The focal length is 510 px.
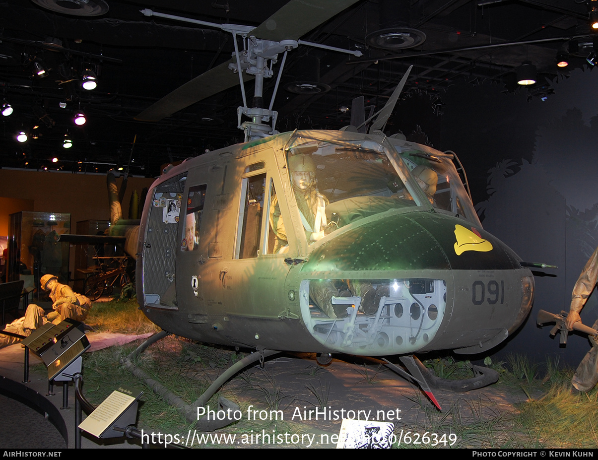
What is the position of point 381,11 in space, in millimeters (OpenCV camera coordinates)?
(1068, -2820, 6605)

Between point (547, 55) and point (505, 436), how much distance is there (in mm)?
8063

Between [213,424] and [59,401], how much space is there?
1964mm

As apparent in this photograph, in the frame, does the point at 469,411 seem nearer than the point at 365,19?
Yes

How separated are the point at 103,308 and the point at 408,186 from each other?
30.1 feet

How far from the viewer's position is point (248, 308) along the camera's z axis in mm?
4047

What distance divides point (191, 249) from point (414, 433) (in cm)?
261

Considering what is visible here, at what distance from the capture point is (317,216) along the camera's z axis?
3.99 m

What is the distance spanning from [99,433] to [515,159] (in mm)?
5225

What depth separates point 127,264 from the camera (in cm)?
1501

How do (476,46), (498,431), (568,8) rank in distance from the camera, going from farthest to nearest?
(568,8), (476,46), (498,431)

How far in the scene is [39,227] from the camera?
13.6 m

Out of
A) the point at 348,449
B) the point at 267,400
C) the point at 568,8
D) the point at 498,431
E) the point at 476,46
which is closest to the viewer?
the point at 348,449

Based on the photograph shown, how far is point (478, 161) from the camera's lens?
654 cm

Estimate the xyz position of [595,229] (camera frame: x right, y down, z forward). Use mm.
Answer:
(3022, -5, 5219)

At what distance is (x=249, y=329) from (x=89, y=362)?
10.3 feet

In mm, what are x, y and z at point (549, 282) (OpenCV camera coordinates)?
(2735, 574, 5594)

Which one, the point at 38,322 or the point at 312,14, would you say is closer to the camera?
the point at 312,14

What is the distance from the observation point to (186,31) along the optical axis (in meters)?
7.90

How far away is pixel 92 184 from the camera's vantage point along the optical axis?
1953 centimetres

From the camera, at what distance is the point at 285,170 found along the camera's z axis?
159 inches

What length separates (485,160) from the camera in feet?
21.1

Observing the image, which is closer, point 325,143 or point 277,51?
point 325,143
